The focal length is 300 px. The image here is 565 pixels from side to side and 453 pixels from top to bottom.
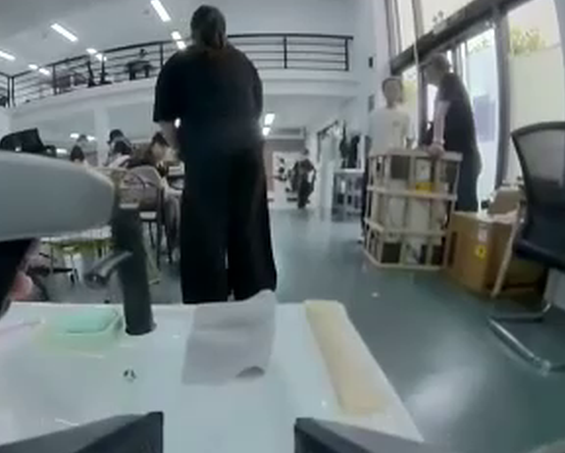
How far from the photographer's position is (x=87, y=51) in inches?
199.59

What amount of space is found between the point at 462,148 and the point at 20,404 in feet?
8.45

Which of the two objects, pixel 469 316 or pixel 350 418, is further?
pixel 469 316

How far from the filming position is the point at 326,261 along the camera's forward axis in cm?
234.9

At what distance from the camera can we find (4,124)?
3.48m

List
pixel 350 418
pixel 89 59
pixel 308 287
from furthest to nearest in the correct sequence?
1. pixel 89 59
2. pixel 308 287
3. pixel 350 418

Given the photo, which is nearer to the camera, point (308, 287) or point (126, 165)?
point (308, 287)

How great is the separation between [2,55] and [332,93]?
7.25 meters

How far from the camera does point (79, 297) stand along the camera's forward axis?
1.47 meters

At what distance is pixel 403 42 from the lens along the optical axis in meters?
4.39

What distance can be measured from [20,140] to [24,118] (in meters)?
5.07

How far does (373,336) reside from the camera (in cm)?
124.7

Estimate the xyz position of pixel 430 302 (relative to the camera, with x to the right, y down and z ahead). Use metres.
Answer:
(0.856, 0.413, 1.602)

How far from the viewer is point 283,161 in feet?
20.15

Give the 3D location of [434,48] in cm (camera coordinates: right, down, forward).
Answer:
(199.9, -233.2, 351.6)

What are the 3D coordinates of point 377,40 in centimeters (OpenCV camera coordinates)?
(162.9, -310.3, 462.3)

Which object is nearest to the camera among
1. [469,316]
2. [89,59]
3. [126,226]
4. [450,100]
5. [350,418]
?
[350,418]

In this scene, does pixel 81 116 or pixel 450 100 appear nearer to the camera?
pixel 450 100

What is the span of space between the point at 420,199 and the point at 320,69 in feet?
14.24

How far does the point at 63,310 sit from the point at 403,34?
5621 millimetres

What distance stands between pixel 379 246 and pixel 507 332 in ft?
3.75

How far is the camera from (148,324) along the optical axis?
0.36 m

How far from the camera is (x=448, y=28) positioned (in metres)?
3.14
